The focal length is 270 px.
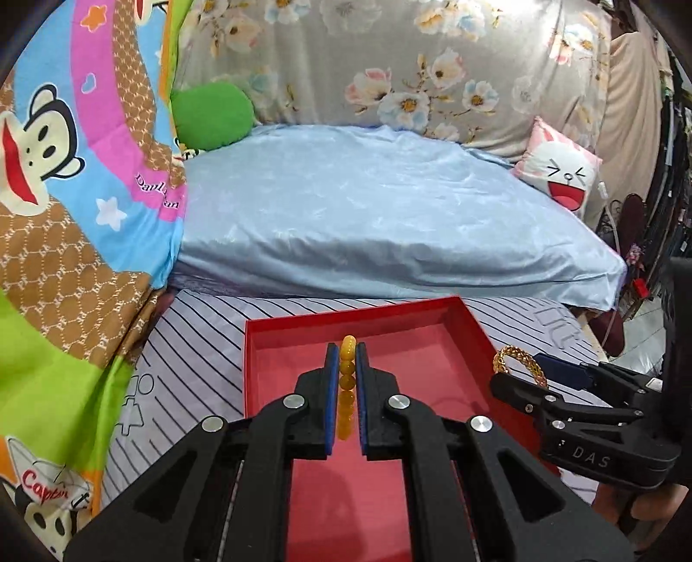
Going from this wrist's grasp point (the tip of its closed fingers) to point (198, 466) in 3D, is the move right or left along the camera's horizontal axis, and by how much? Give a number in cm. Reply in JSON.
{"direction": "left", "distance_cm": 3.3}

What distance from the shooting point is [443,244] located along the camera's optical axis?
40.6 cm

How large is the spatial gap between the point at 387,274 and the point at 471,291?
0.565ft

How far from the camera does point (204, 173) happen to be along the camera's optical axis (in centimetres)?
54.8

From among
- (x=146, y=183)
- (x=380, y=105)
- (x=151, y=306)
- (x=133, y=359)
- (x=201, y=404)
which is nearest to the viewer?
(x=201, y=404)

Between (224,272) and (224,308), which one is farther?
(224,272)

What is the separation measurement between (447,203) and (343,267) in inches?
11.59

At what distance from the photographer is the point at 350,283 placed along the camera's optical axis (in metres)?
0.42

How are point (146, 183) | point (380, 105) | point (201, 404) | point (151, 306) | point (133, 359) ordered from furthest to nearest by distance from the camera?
point (380, 105) → point (146, 183) → point (151, 306) → point (133, 359) → point (201, 404)

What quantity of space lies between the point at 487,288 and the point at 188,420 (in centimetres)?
50.7

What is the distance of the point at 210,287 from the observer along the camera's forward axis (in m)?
0.41

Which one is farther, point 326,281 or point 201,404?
point 326,281

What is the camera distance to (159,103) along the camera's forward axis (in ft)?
1.38

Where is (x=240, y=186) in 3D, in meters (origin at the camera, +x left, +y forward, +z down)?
(0.217, 0.493, -0.194)

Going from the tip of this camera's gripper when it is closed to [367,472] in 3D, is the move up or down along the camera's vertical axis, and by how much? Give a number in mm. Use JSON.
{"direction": "down", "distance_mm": 130}

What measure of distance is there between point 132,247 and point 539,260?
72.0 centimetres

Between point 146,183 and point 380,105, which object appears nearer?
point 146,183

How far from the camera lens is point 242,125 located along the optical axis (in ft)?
2.60

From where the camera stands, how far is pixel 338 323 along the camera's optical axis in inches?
10.63

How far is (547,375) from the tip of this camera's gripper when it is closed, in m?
0.17

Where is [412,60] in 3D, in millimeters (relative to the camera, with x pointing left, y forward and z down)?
(-252, 730, -840)

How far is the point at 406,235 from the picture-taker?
409 millimetres

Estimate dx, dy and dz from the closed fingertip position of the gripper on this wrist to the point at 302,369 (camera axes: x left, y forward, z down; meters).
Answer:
(0.044, 0.128, 0.056)

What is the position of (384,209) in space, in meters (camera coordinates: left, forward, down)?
(-0.070, 0.468, -0.131)

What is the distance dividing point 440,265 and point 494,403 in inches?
9.61

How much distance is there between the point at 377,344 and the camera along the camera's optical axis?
0.29 meters

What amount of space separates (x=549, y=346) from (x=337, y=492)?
33.6 cm
